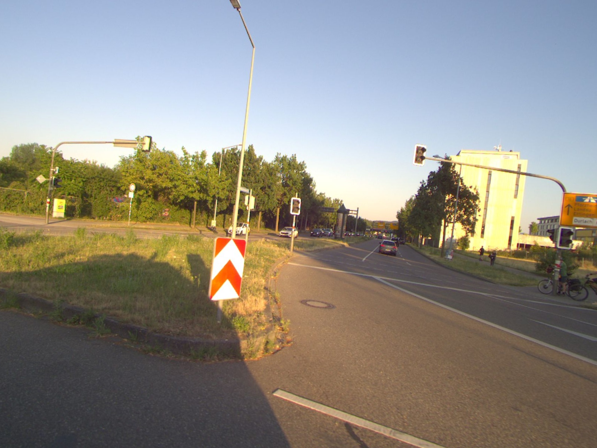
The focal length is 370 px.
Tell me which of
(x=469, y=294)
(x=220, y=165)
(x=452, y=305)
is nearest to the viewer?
(x=452, y=305)

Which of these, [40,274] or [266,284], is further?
[266,284]

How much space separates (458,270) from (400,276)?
1149cm

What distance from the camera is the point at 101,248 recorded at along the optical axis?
1066 centimetres

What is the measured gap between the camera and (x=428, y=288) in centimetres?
1398

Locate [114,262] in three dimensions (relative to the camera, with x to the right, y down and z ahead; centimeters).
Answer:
(-425, 86, 832)

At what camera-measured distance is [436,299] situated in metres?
11.0

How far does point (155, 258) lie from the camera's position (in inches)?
382

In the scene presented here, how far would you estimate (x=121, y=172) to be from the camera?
3651cm

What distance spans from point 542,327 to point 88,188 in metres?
36.3

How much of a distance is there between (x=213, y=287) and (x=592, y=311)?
1441 centimetres

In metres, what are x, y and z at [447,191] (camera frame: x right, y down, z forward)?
(16.04, -3.33, 40.41)

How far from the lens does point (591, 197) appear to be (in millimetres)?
17098

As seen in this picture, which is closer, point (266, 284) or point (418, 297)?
point (266, 284)

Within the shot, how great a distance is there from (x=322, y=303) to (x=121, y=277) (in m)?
4.11

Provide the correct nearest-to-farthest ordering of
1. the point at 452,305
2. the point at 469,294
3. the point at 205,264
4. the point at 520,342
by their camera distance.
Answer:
the point at 520,342
the point at 205,264
the point at 452,305
the point at 469,294

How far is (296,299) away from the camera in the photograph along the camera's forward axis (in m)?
8.05

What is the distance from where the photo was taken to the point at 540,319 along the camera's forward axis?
10128 mm

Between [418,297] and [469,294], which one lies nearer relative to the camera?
[418,297]

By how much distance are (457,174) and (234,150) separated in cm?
2616

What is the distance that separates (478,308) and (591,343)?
2.84 m

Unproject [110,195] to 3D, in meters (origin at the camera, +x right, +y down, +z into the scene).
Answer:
(-18.34, -2.66, 35.34)

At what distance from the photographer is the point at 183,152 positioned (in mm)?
37574
